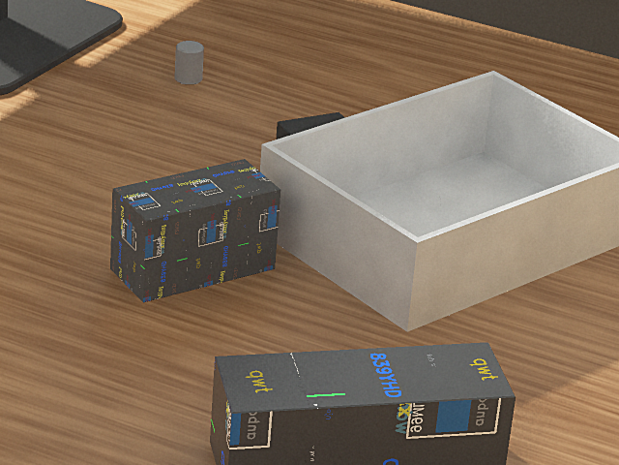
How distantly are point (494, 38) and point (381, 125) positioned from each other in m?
0.367

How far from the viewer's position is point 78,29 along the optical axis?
2019 mm

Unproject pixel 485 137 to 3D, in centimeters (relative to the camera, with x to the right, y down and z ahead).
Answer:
(15.6, -8.5, 186.5)

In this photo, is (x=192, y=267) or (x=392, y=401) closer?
(x=392, y=401)

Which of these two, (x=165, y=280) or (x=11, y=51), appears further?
(x=11, y=51)

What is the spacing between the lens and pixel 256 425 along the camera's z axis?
1.382m

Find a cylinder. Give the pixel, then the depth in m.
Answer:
[189, 62], 1.941 m

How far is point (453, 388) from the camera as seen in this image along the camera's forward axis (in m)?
1.416

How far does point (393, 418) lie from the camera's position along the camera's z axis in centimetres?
140.2

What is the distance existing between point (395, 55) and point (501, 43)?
0.117m

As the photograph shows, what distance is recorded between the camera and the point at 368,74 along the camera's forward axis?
6.571 ft

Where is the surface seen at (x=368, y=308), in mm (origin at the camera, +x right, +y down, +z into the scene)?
(46, 59, 1635)

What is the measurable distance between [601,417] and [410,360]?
0.173m

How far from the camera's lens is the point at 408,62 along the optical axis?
203.2cm

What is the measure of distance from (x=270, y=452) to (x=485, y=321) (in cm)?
29.7

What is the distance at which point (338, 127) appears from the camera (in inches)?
68.19

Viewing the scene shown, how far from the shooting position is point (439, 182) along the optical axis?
1817mm

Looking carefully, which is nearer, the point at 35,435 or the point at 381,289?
the point at 35,435
